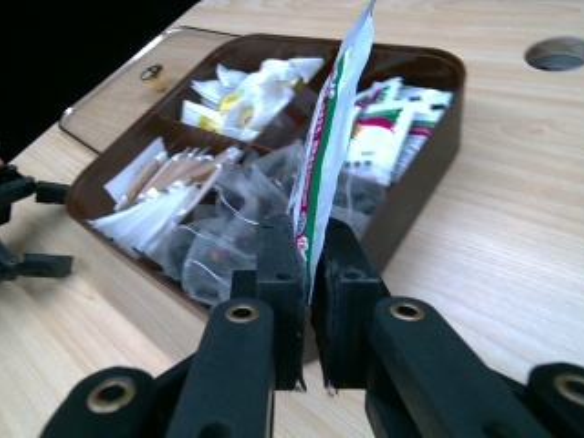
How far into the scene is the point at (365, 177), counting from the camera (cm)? 25.5
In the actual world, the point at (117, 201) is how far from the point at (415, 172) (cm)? 24.7
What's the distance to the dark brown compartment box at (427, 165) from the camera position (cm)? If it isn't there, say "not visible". 26.8
